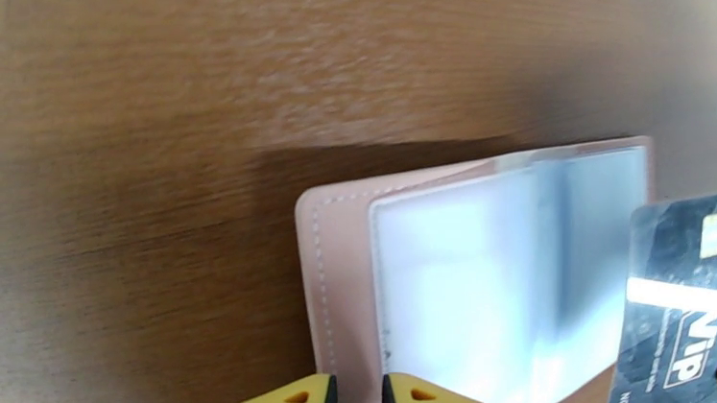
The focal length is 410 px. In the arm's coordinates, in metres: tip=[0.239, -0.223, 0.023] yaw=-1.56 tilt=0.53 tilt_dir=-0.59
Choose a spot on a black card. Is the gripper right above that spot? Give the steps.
Black card: pixel (684, 331)
Spot straight below the gripper: (362, 363)
Gap right in the image ≈ 0.077 m
Gap up in the image ≈ 0.008 m
Image right, in the arm's axes = (cos(yaw), sin(yaw)) = (cos(-1.56), sin(-1.56)) = (0.011, -1.000)
Image up, in the arm's axes = (-sin(yaw), cos(yaw)) = (1.000, 0.011)
Move = gap right × image right + gap up × image up = 0.077 × (0.011, -1.000) + 0.008 × (1.000, 0.011) = (0.009, -0.077) m
Target = tip + move = (0.239, -0.223) + (0.009, -0.077) = (0.248, -0.300) m
Length of the move = √(0.009² + (-0.077)²) = 0.078 m
Lined up (within 0.02 m)? 0.078 ≥ 0.02, so no
